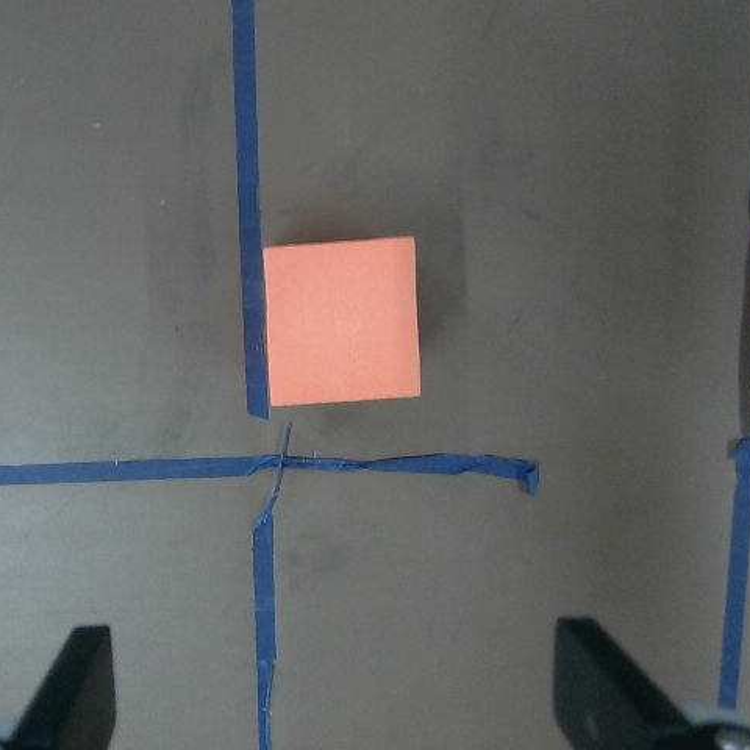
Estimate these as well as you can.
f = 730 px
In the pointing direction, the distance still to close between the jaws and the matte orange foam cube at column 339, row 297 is 12.8cm.
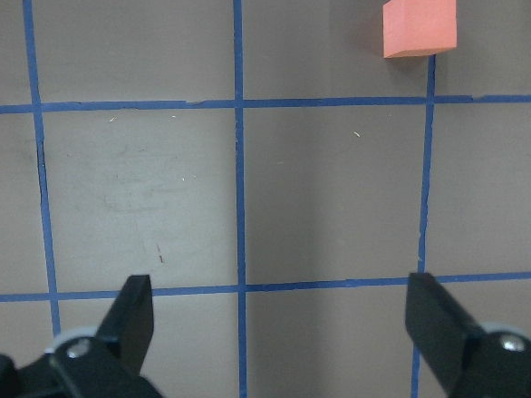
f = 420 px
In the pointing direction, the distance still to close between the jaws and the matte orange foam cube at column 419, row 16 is 33.4cm.
